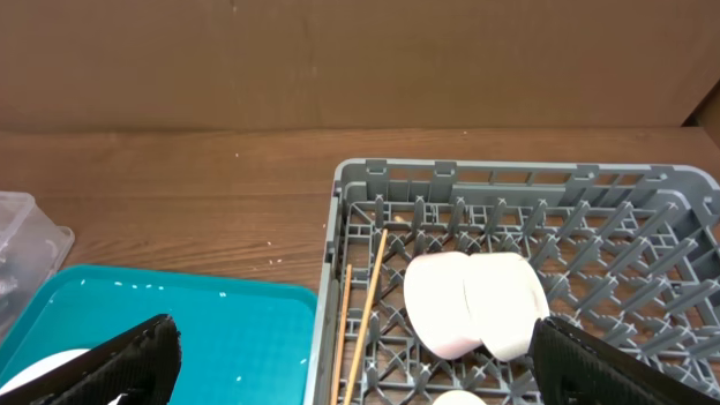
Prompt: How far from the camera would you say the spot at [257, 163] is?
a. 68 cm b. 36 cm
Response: a. 68 cm

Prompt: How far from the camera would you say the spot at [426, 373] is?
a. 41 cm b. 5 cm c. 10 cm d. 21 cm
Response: a. 41 cm

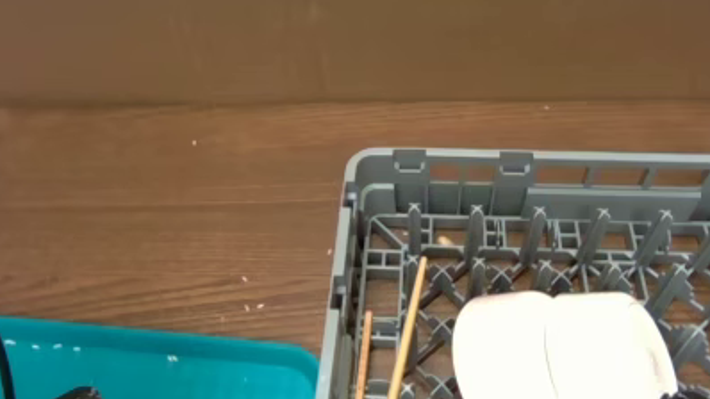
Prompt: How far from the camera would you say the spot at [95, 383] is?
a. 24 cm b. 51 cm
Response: b. 51 cm

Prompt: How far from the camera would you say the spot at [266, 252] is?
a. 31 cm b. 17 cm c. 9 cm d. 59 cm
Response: d. 59 cm

